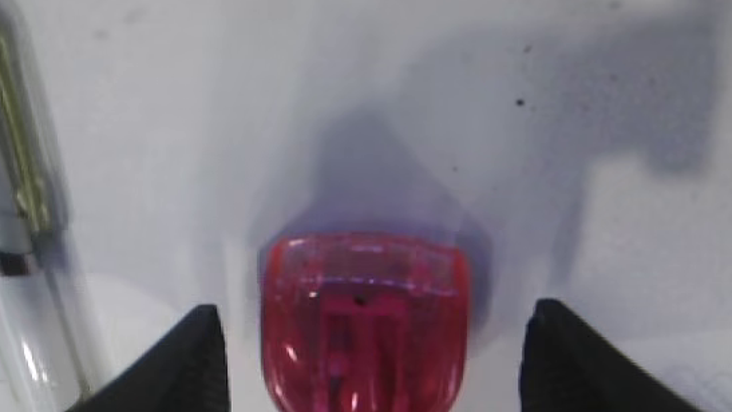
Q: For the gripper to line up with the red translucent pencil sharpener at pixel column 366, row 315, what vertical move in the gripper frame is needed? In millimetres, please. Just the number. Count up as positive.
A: 5
